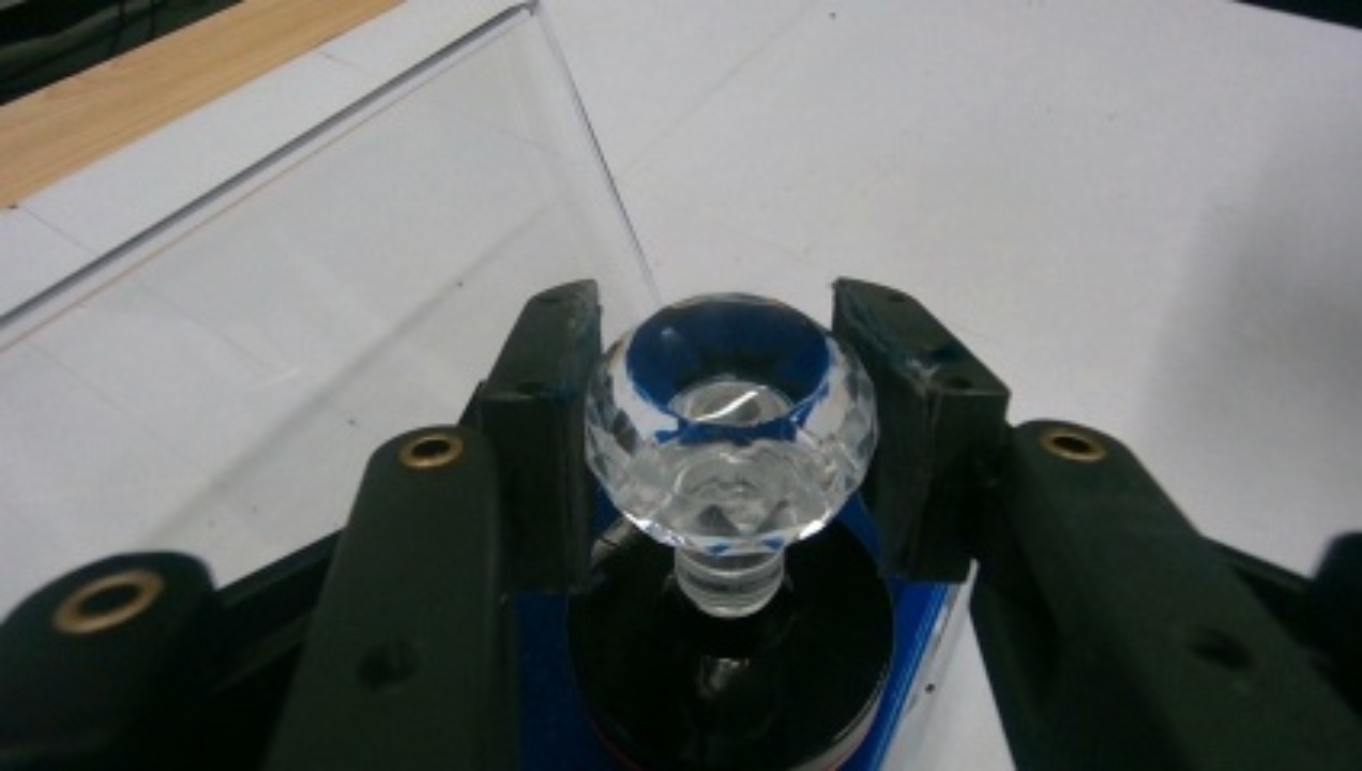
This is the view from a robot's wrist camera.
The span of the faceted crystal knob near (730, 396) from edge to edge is 3.5 centimeters.
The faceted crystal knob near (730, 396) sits 8.9 centimeters from the camera.
